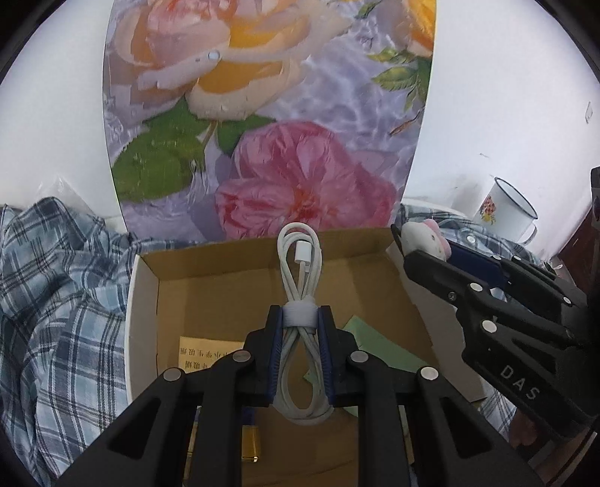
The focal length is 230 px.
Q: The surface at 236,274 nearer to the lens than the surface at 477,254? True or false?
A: False
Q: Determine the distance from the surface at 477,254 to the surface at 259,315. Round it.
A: About 0.16 m, straight-line.
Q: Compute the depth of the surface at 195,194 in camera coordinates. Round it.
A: That's 0.19 m.
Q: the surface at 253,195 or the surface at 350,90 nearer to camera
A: I'd say the surface at 350,90.
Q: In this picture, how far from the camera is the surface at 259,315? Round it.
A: Roughly 0.17 m.
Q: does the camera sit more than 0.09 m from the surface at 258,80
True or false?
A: True
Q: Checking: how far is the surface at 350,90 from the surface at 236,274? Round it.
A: They're about 0.18 m apart.
